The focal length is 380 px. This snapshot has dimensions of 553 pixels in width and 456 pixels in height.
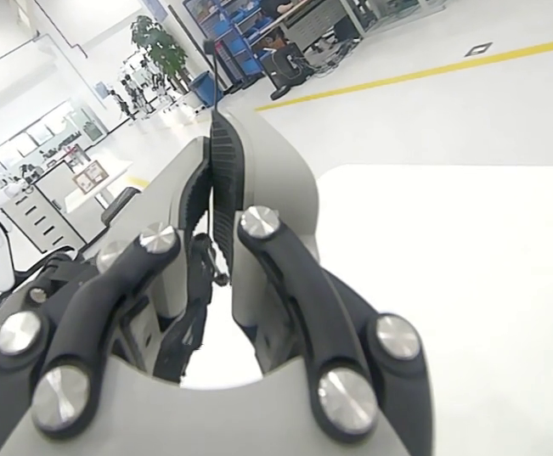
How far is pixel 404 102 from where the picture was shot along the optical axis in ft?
8.134

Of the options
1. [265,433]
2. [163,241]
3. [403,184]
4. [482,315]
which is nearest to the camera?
[265,433]

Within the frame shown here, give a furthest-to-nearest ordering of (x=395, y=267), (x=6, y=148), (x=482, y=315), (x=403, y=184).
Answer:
(x=6, y=148)
(x=403, y=184)
(x=395, y=267)
(x=482, y=315)

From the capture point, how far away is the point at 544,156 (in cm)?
160.1

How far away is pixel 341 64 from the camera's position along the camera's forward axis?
12.449 ft

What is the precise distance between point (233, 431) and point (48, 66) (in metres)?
7.786

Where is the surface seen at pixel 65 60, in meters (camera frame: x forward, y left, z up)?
(5.947, 3.886, 3.036)

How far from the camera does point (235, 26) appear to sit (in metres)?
4.249

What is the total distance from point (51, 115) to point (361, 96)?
5724mm

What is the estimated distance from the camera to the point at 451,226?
0.510 meters

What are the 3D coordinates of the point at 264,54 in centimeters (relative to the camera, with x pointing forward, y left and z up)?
(405.2, 12.7, 198.6)

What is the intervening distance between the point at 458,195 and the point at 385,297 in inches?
6.73

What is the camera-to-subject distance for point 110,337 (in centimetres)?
8.1

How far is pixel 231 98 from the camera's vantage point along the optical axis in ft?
17.075

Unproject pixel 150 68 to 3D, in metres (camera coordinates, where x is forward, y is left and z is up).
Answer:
(5.643, 2.079, 2.636)

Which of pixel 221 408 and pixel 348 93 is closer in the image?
pixel 221 408

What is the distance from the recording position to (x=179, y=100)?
5.873 meters

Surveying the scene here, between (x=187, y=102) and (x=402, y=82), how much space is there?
12.870 feet

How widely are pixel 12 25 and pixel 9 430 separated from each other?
26.437 feet

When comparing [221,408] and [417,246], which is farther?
[417,246]

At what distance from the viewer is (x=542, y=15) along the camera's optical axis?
230.1 centimetres

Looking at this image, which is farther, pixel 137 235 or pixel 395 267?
pixel 395 267

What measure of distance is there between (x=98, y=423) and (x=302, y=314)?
0.138 feet
